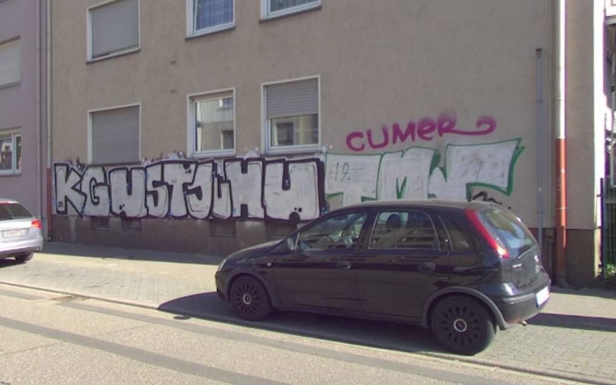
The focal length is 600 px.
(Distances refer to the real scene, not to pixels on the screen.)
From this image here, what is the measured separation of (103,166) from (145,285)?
6324 millimetres

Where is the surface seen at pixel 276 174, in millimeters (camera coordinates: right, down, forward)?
(-677, -366, 12417)

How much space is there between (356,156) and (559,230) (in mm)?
3469

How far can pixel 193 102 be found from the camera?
44.7ft

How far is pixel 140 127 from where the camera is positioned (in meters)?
14.4

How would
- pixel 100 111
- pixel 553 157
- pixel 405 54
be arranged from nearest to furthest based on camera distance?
pixel 553 157 → pixel 405 54 → pixel 100 111

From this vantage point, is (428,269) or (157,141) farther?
(157,141)

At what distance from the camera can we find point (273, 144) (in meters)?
12.8

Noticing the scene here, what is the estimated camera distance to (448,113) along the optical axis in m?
10.6

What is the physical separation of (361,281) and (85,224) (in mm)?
11252

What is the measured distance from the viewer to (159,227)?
14191 mm

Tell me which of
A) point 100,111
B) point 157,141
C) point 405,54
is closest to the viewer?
point 405,54

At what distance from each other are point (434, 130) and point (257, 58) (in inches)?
160

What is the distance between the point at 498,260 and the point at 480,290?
31 cm

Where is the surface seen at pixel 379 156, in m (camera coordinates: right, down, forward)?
(1.23, -0.63, 11.26)

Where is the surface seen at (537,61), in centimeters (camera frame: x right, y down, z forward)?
(341, -193, 995)

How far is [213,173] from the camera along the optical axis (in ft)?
43.5

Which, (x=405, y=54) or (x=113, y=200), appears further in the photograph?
(x=113, y=200)

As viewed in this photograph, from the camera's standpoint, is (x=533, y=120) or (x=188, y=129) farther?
(x=188, y=129)

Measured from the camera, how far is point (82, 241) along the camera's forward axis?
1570cm

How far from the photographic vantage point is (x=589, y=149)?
9.60 metres

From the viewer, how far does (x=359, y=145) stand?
37.6 ft

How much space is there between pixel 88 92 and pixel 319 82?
704 cm
